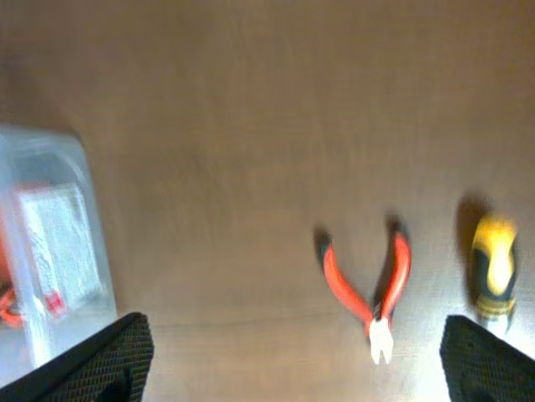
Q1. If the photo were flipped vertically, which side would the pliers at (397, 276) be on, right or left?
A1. right

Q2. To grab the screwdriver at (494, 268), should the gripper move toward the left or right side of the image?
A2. right

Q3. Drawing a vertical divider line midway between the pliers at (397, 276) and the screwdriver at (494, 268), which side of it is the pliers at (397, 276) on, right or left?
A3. left

